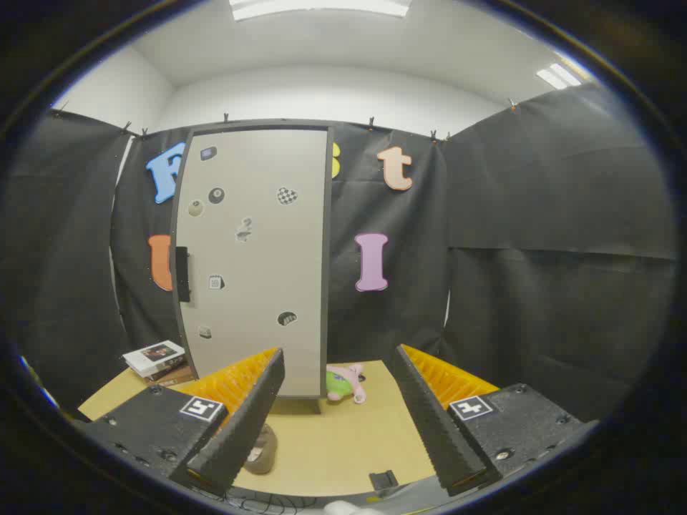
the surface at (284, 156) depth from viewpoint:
515 mm
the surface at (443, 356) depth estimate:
1098 mm
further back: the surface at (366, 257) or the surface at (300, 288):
the surface at (366, 257)
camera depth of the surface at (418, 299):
1147 mm
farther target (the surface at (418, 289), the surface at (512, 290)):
the surface at (418, 289)
